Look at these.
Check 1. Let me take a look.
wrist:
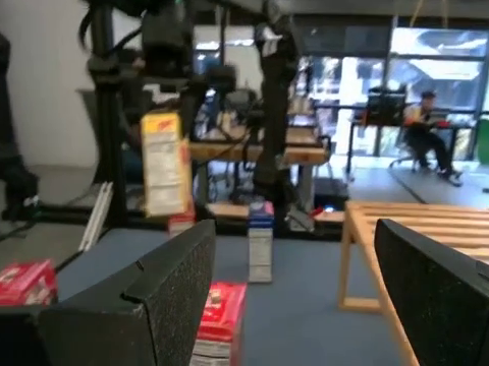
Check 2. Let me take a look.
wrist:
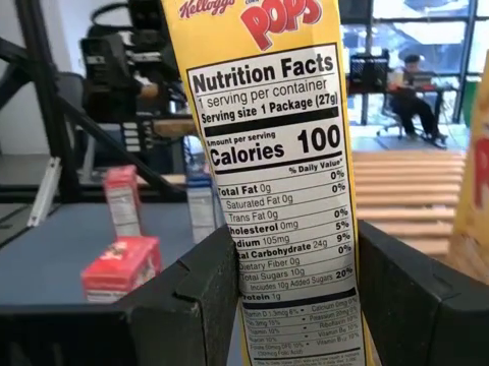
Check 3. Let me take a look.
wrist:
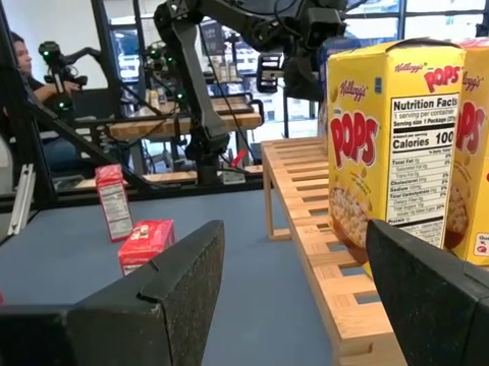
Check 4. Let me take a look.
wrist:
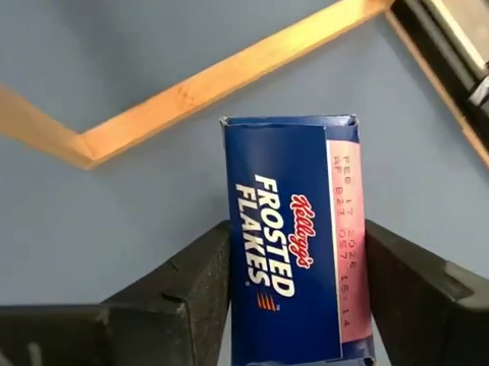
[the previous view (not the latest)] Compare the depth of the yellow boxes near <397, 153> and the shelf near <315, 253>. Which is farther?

The shelf

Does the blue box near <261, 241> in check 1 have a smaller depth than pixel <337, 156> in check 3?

No

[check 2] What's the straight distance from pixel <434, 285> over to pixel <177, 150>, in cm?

Approximately 185 centimeters

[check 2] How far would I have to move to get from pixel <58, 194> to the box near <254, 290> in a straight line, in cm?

Approximately 79 centimeters

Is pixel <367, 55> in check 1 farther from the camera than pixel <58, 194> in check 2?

Yes

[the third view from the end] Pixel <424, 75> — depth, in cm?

Approximately 391 centimeters

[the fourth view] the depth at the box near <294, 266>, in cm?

Approximately 9 centimeters

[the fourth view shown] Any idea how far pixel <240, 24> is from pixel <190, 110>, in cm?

Approximately 8 centimeters

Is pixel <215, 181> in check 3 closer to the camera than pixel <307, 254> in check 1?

No

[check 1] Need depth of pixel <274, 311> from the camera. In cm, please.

Approximately 49 centimeters

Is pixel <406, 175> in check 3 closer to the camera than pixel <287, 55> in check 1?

Yes

